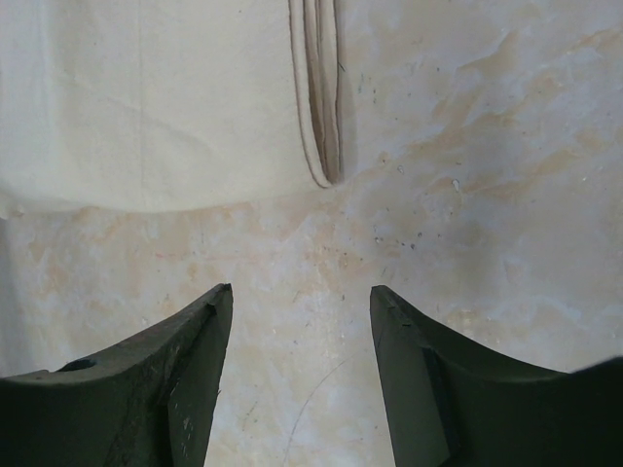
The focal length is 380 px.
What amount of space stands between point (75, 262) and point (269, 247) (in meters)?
0.255

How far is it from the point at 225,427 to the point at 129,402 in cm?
27.2

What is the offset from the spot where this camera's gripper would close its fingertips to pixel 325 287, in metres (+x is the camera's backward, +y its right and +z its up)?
(-0.091, 0.013, -0.012)

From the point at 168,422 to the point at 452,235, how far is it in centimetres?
16.2

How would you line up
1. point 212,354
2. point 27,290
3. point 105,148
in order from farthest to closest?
1. point 27,290
2. point 105,148
3. point 212,354

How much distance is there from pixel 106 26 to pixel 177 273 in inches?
7.69

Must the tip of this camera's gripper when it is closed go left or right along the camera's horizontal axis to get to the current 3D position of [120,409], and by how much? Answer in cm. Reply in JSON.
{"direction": "left", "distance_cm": 2.6}

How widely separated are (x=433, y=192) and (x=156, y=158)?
7.74 inches

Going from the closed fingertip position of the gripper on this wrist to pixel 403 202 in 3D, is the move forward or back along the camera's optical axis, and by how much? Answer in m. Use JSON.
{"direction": "forward", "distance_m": 0.060}

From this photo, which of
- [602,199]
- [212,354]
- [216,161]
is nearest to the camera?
[212,354]

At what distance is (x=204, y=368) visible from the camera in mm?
107

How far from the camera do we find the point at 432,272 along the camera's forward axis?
8.08 inches

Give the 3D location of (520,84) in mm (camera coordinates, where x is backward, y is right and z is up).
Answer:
(-175, 97, 71)

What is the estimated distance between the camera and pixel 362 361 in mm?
232

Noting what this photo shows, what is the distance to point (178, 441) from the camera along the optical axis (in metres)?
0.085

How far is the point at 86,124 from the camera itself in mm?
289

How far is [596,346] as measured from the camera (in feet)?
0.559

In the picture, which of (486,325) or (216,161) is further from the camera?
(216,161)

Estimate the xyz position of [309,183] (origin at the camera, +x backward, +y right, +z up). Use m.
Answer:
(-0.231, -0.001, 0.032)

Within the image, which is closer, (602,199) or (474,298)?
(602,199)

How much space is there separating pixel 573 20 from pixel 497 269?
0.114 metres

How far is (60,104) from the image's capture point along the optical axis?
0.951ft

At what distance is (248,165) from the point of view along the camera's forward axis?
0.238 meters

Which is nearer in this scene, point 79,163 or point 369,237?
point 369,237

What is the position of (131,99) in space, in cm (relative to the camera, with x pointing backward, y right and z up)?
(-28.1, -13.3, 10.2)

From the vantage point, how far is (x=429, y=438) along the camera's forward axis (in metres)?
0.079

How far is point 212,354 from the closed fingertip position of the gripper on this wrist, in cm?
4.5
